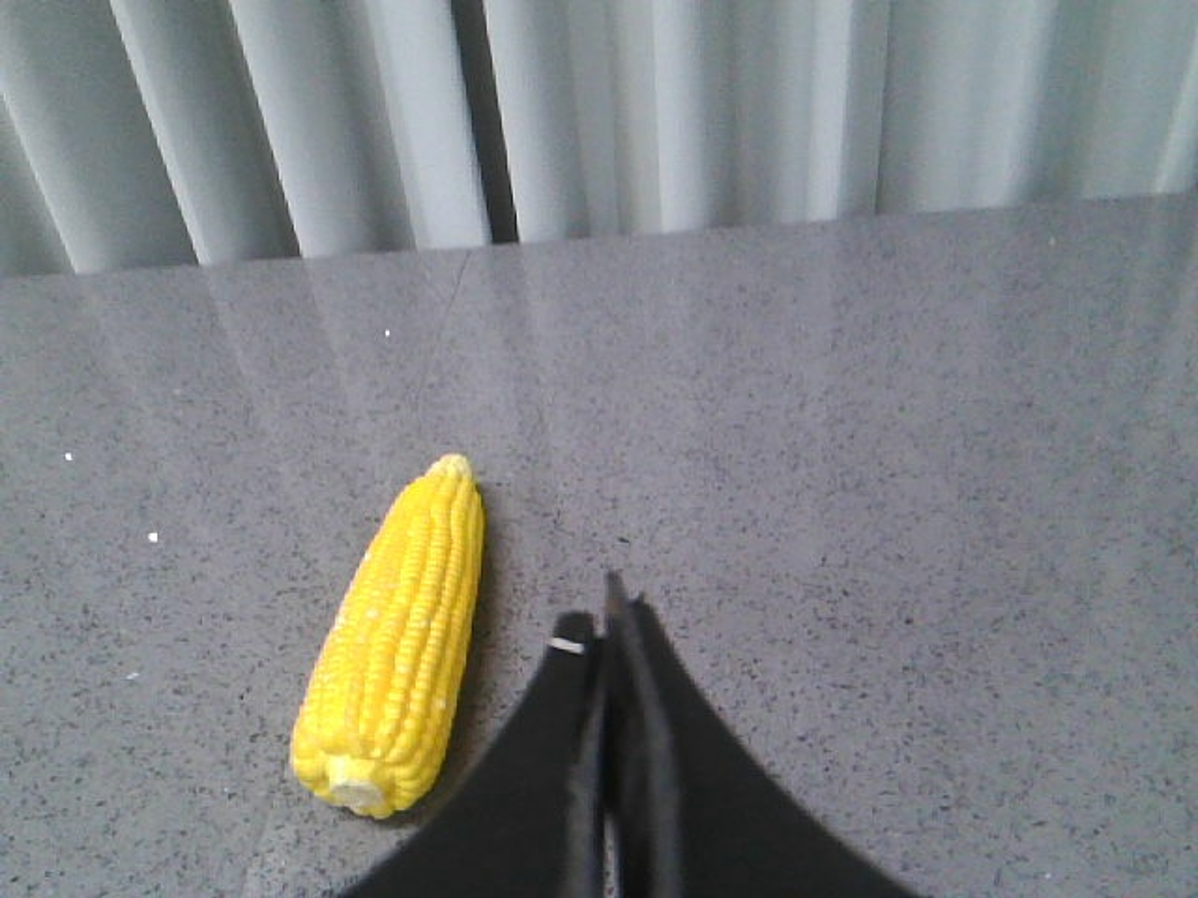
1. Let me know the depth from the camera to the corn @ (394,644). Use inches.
It's about 12.6 inches away.
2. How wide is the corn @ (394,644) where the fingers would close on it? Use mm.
50 millimetres
